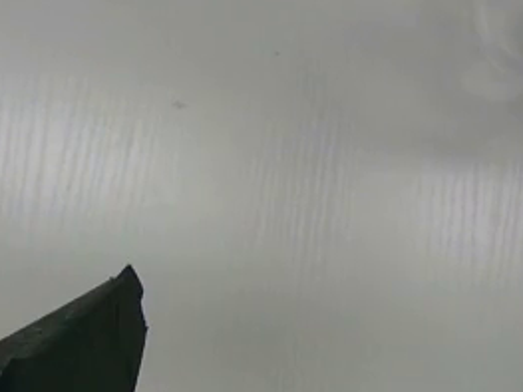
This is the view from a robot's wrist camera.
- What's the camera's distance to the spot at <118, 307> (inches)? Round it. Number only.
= 6
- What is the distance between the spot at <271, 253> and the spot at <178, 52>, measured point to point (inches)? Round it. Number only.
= 4
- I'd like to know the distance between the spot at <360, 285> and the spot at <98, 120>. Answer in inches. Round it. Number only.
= 6
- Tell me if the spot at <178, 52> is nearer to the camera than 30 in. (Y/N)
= Y
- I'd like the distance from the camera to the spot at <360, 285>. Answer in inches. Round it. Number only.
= 15
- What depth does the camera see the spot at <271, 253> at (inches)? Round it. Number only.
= 16
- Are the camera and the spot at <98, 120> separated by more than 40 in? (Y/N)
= N
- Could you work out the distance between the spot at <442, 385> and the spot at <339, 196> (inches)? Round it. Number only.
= 4
